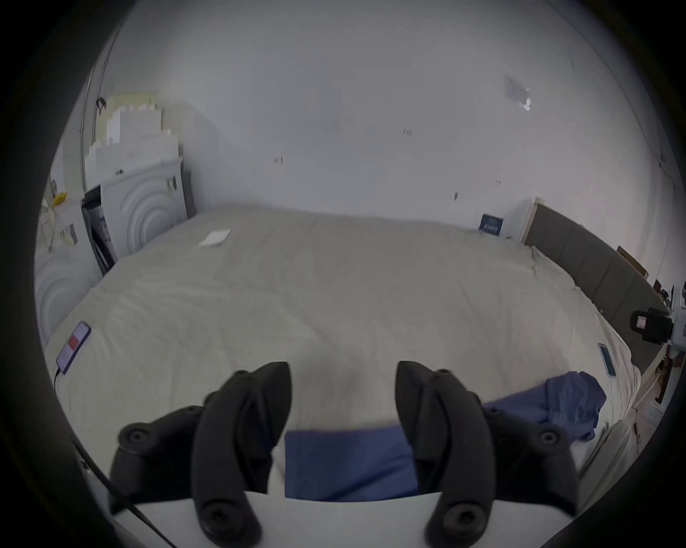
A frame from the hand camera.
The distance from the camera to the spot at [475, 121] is 71.5 cm.
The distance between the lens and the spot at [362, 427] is 22.5 cm.
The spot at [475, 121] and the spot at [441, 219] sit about 61.2 cm from each other.
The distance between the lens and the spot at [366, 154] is 88.9 cm.
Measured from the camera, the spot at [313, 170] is 94.5 cm away.
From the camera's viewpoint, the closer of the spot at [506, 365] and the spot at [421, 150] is the spot at [506, 365].
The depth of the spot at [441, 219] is 104.4 cm.
